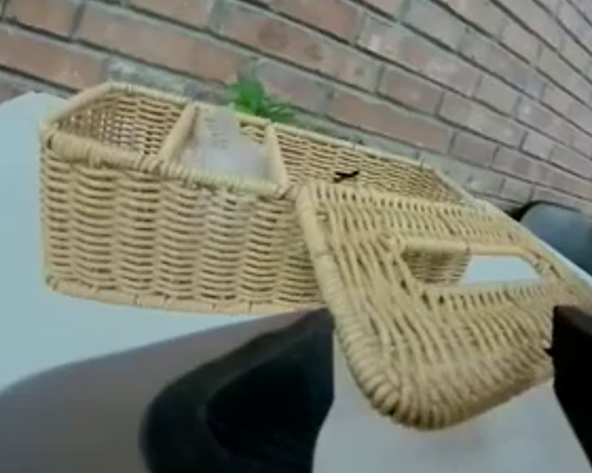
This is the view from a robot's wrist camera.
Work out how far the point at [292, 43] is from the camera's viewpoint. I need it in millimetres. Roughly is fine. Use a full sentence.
The distance between the camera and the point at [292, 43] comes out to 396 mm.
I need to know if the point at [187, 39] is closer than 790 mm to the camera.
yes
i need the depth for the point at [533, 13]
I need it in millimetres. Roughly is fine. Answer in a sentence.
Along the camera's viewing axis, the point at [533, 13] is 371 mm out.
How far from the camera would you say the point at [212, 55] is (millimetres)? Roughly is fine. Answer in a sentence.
From the viewpoint of this photo, the point at [212, 55] is 398 mm away.
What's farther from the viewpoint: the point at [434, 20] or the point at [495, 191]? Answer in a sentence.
Between the point at [434, 20] and the point at [495, 191], the greater distance from the camera belongs to the point at [495, 191].
